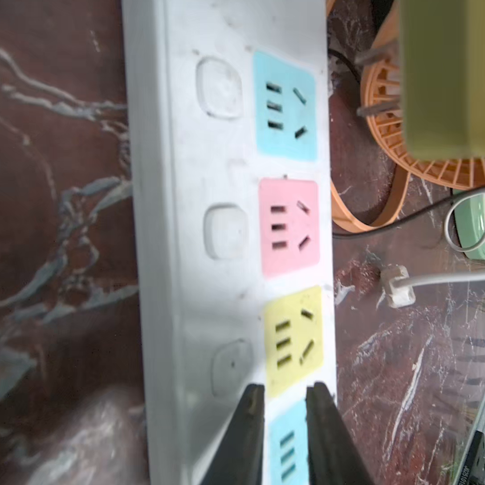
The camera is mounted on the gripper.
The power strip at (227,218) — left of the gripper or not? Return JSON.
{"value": true}
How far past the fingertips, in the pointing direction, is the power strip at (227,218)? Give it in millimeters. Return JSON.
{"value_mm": 24}
